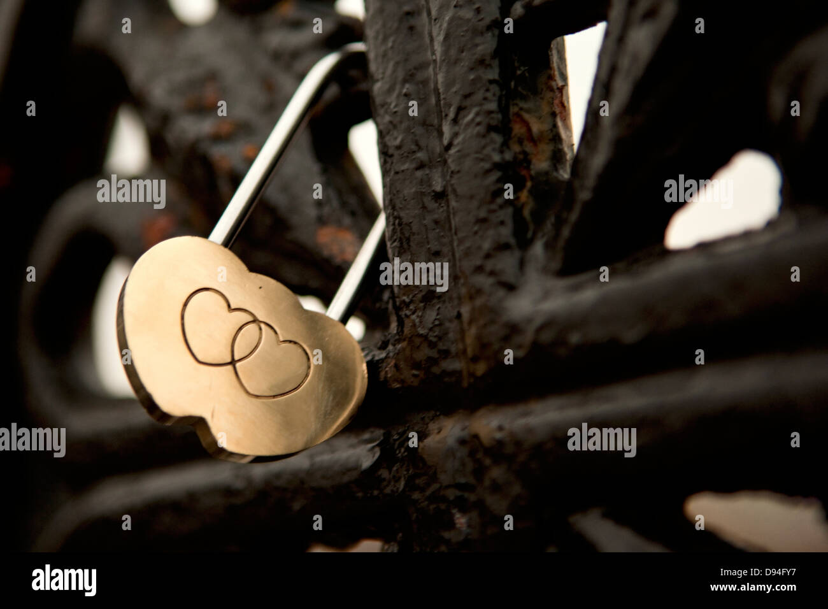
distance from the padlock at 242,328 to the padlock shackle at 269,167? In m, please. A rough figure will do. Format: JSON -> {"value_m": 0.04}
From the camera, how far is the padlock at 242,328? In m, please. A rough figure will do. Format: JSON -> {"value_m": 0.20}
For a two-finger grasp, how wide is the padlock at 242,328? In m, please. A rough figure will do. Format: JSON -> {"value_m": 0.05}
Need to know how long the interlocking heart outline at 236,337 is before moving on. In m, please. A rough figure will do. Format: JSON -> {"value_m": 0.03}
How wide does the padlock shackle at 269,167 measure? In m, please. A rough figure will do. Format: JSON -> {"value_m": 0.03}
